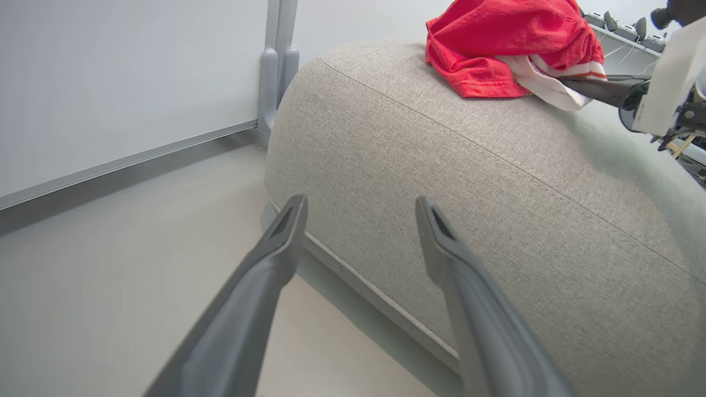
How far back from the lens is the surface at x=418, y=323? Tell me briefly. Measured from the camera, the surface at x=418, y=323 is 31.9 centimeters away.
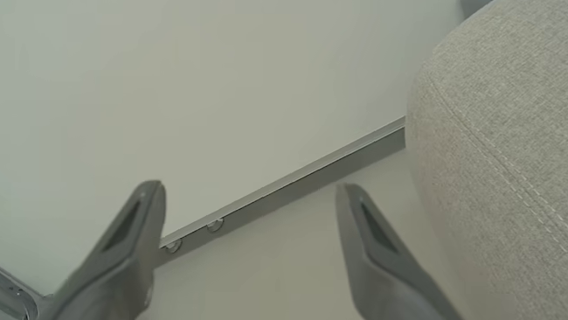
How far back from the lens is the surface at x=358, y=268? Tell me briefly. Measured from the camera, the surface at x=358, y=268 is 8.9 centimeters away.
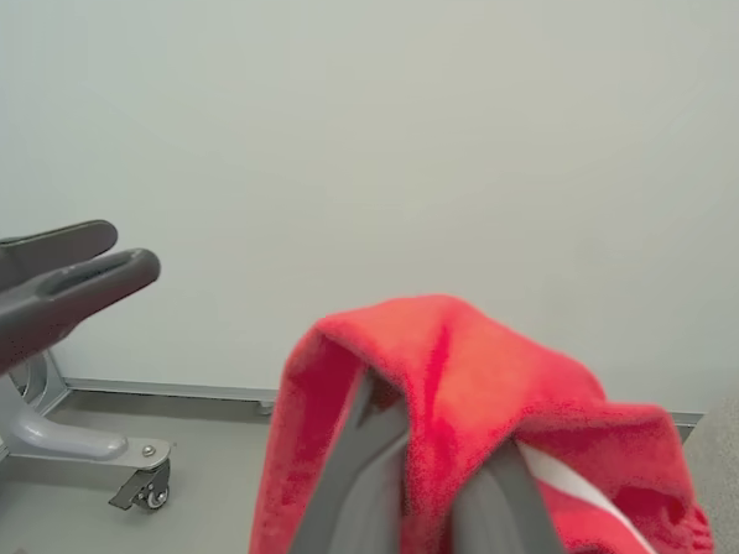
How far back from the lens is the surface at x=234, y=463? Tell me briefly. Measured from the camera, the surface at x=234, y=463 is 80.9 centimeters away.
